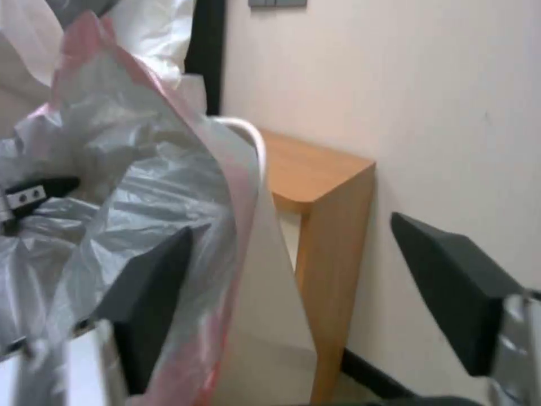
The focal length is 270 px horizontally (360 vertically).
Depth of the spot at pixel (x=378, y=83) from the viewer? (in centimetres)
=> 58.4 cm
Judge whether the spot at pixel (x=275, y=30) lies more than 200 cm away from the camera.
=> No
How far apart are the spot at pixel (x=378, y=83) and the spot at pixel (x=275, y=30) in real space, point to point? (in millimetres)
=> 284 mm
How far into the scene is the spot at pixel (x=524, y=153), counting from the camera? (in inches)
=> 18.4 in
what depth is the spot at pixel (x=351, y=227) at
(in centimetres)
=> 54.6 cm
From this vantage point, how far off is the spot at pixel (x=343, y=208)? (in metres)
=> 0.481 m
